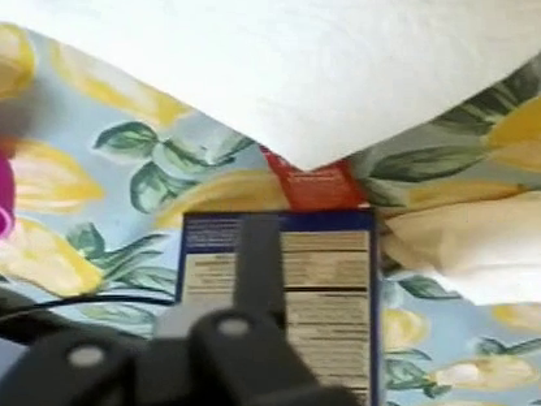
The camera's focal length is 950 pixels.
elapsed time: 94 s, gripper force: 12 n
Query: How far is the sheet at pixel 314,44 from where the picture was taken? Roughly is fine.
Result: Maybe 31 centimeters.
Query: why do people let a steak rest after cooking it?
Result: so it keeps its juices
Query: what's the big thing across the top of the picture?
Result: a white sheet of cloth or paper
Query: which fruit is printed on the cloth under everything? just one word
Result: lemons
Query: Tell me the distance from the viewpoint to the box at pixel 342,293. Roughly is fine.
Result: 42 centimeters from the camera.
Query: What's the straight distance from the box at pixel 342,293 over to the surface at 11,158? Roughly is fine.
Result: Estimated: 16 centimeters.
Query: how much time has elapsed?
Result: the elapsed time is 94 seconds.
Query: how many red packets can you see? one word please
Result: one
